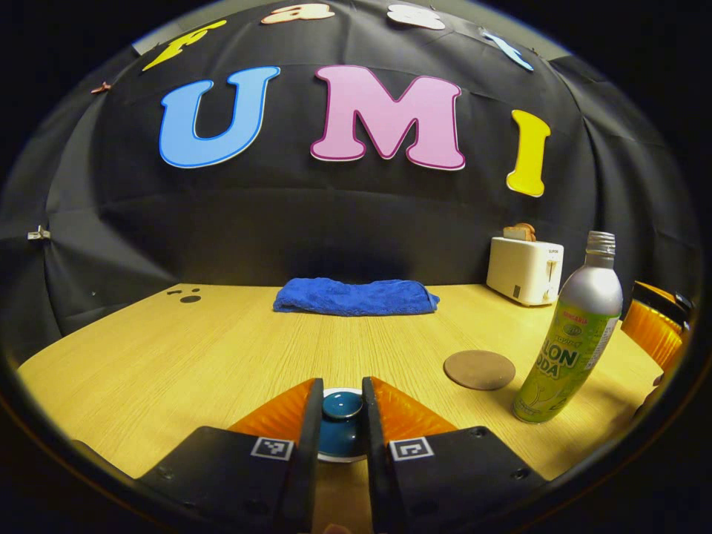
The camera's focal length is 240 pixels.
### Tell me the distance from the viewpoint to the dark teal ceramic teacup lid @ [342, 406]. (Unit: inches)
4 inches

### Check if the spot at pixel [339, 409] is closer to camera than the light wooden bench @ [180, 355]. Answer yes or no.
Yes

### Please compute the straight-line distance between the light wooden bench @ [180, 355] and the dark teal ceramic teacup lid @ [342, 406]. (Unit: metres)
0.26 metres

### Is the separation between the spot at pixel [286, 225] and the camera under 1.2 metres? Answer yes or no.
Yes

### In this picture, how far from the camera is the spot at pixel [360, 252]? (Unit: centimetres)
55 centimetres

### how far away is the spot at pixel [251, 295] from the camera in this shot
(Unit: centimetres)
51 centimetres

